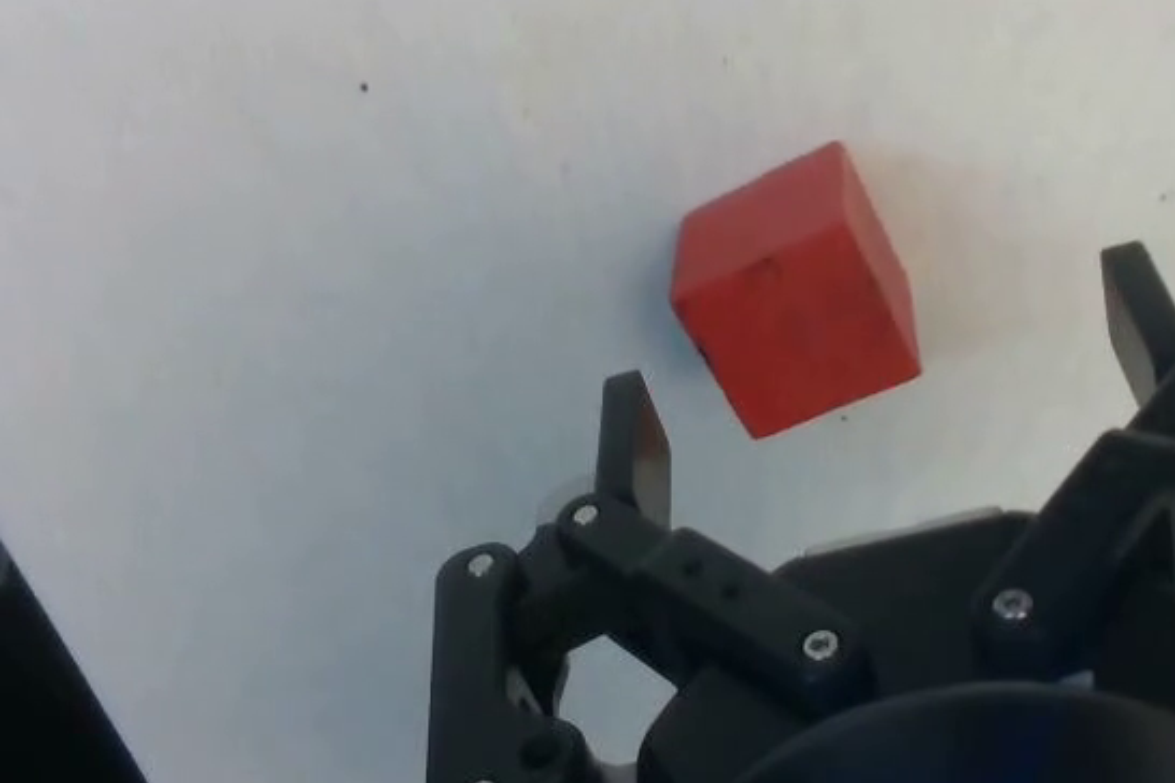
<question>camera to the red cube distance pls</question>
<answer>12.5 inches</answer>
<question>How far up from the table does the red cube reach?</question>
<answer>2.1 inches</answer>
